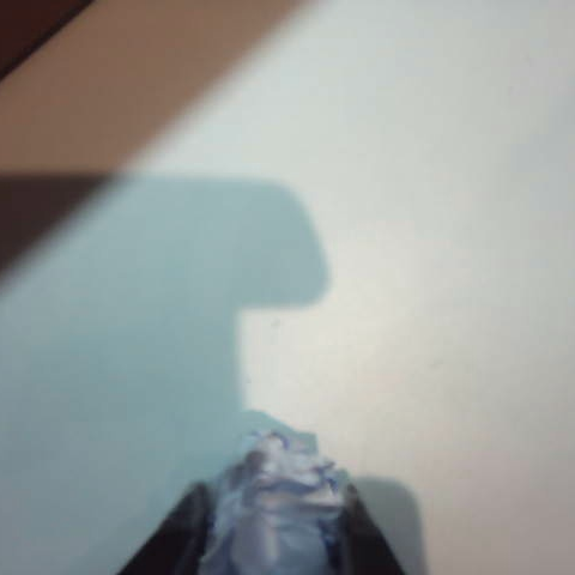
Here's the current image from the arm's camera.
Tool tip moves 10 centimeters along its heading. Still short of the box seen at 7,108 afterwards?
nope
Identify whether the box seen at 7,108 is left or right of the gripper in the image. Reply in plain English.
From the hand's current position, the box seen at 7,108 is to the left.
